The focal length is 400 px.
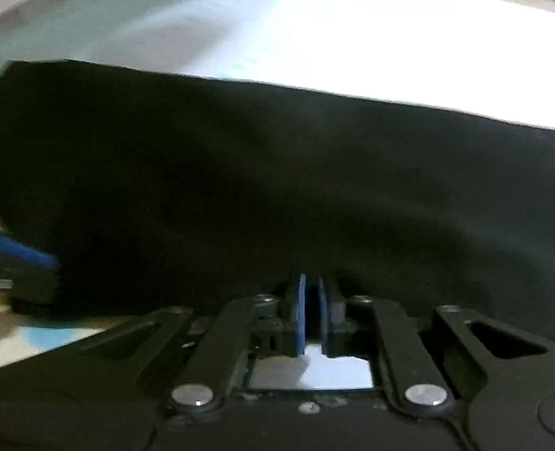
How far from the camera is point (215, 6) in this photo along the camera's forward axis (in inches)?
17.69

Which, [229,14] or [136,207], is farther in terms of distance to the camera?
[229,14]

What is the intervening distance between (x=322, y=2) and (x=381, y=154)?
29.0 centimetres

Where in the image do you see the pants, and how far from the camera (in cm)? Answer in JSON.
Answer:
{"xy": [327, 207], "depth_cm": 19.7}

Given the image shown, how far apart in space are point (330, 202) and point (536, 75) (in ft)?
0.738

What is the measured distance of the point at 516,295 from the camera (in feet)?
0.501

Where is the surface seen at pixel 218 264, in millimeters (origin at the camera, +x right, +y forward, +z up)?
(-27, 183, -18)

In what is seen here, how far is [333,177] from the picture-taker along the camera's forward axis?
0.212 meters

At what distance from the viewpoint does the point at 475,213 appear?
18.5 cm

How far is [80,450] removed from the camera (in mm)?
45

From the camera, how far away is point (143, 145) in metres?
0.247

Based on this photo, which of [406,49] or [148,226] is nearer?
[148,226]

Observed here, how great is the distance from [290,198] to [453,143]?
0.106 metres

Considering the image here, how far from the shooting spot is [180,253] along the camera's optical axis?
19.0 cm

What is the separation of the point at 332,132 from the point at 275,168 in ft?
0.160

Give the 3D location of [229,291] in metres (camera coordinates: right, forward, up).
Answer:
(-0.021, 0.174, -0.029)

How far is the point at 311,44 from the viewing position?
1.109 feet

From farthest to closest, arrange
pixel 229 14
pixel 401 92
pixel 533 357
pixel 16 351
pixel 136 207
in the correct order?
pixel 229 14, pixel 401 92, pixel 136 207, pixel 16 351, pixel 533 357
